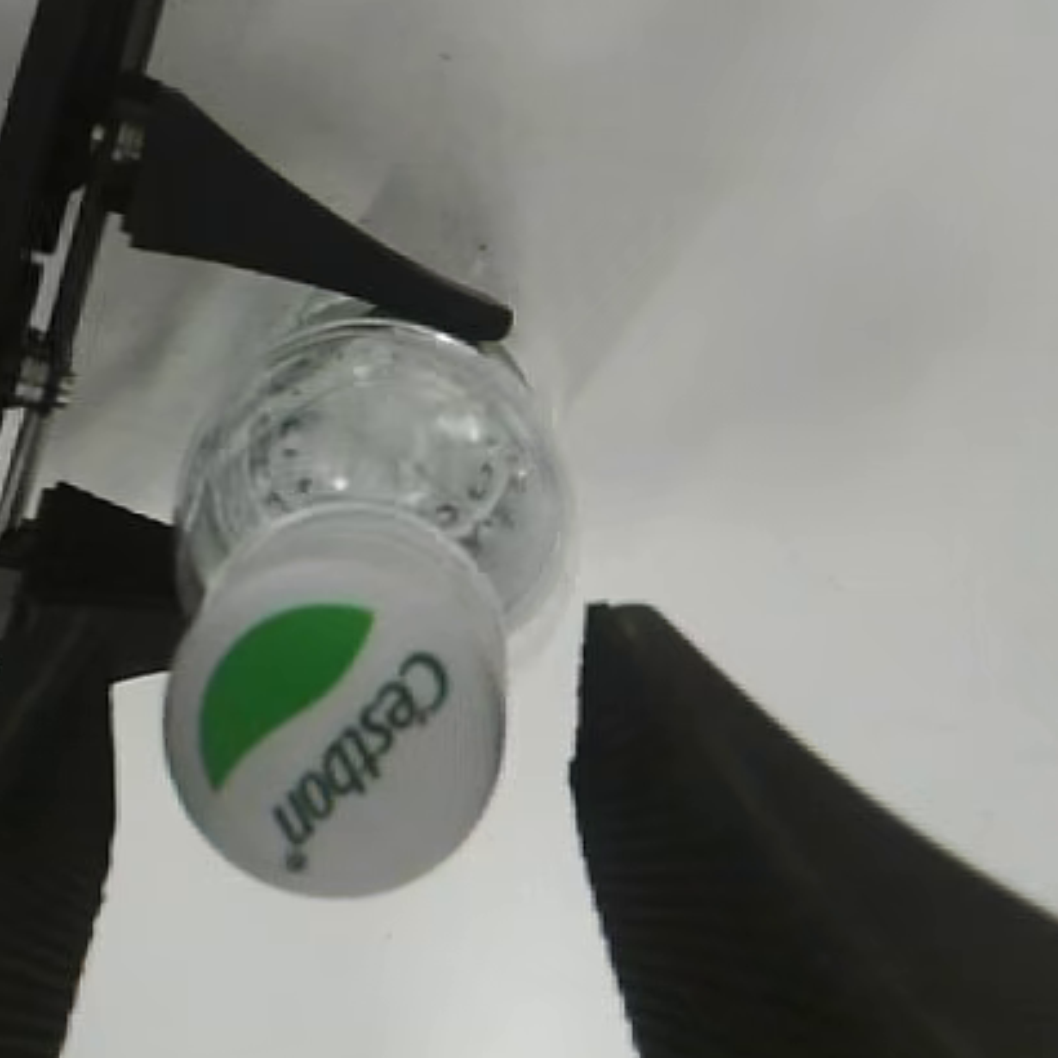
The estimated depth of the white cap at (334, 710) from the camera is 11.2 centimeters.
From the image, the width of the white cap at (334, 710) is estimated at 3.0 centimeters.
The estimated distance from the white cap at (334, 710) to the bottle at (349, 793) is 0.7 centimeters.
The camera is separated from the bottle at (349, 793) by 11.2 centimeters.
